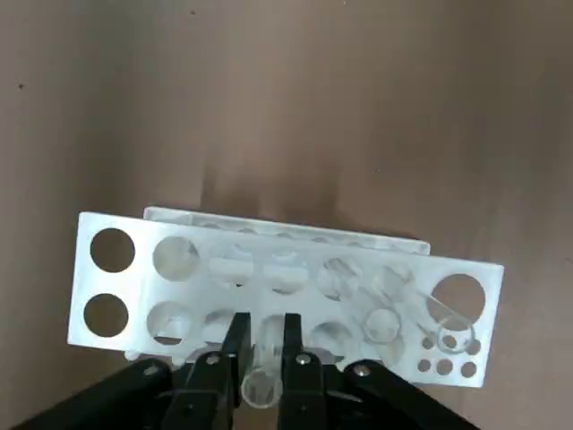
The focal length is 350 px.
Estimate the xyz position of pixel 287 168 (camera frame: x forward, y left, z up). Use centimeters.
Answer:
(27.2, 0.0, 4.0)

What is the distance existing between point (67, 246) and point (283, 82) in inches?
8.33

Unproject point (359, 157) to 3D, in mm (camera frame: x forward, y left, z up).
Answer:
(274, -56, 49)

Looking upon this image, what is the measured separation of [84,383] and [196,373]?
0.240 meters

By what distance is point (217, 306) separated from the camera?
17.9 centimetres

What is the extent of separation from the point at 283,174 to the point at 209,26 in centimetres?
12.5

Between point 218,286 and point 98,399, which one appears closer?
point 98,399

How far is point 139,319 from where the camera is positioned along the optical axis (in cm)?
17.8

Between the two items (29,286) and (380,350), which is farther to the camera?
(29,286)

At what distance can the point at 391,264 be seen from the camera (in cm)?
18.2

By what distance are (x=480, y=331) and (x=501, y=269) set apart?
0.036 meters

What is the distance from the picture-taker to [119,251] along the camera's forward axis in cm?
27.2

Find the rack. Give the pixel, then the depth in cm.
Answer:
(117,290), 17.7 cm

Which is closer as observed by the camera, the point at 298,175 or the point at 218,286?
the point at 218,286

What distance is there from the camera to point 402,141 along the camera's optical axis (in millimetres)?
274

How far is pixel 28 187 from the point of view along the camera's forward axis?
26.6 cm

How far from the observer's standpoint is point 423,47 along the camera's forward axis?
0.269 m

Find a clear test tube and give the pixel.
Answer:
(261, 386)

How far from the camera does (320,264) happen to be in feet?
0.591
